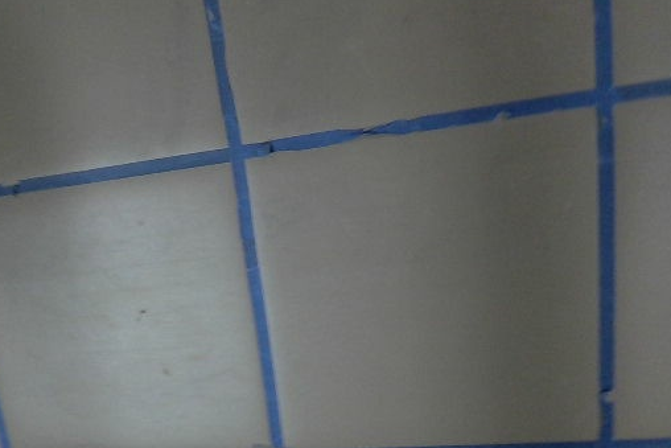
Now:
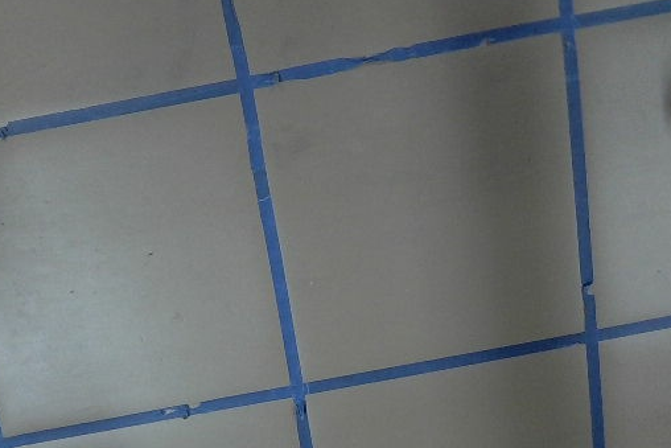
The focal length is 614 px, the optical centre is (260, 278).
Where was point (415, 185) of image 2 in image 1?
[411, 267]
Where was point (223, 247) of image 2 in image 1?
[211, 312]
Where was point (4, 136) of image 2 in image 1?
[16, 193]
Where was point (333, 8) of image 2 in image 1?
[329, 78]
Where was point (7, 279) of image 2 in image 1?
[17, 321]
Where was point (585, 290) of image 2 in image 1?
[603, 396]
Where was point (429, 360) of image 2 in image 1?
[419, 446]
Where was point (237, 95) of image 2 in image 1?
[228, 164]
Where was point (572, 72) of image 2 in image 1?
[604, 155]
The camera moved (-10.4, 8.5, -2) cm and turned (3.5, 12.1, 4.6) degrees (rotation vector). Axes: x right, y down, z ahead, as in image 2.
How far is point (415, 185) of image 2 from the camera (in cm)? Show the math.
Match in image 1: (411, 267)
Lens distortion: small
With the camera's turn undone = (411, 267) rotated by (-3.5, -12.1, -4.6) degrees = (279, 298)
Disparity in x = 279 - 415 = -136 px
Pixels from centre = 279 - 260 = 19 px
Depth = (focal length · move right - pixels from centre · move ahead) / disparity = (614 · (-10.4) - 19 · (-2)) / (-136) = (-6385.6 - (-38)) / (-136) = -6347.6 / (-136) = 46.7 cm
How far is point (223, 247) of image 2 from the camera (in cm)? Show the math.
Match in image 1: (211, 312)
Lens distortion: small
With the camera's turn undone = (211, 312) rotated by (-3.5, -12.1, -4.6) degrees = (80, 361)
Disparity in x = 80 - 223 = -143 px
Pixels from centre = 80 - 260 = -180 px
Depth = (focal length · move right - pixels from centre · move ahead) / disparity = (614 · (-10.4) - (-180) · (-2)) / (-143) = (-6385.6 - 360) / (-143) = -6745.6 / (-143) = 47.2 cm
